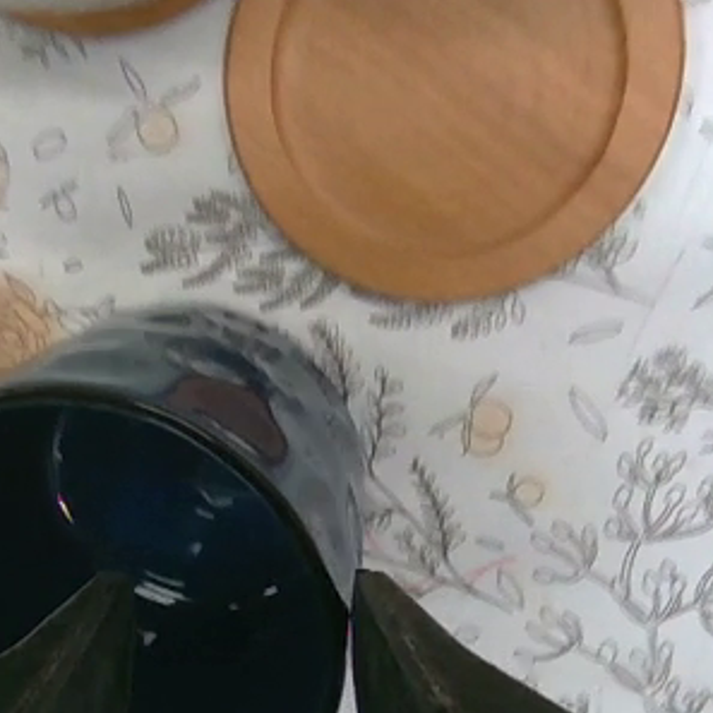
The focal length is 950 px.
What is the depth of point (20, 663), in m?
0.104
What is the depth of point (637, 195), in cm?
19.5
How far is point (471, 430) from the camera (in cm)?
22.0
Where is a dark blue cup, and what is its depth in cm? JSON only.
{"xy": [44, 505], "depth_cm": 22.2}
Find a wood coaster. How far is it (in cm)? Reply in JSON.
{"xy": [454, 56], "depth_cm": 18.6}
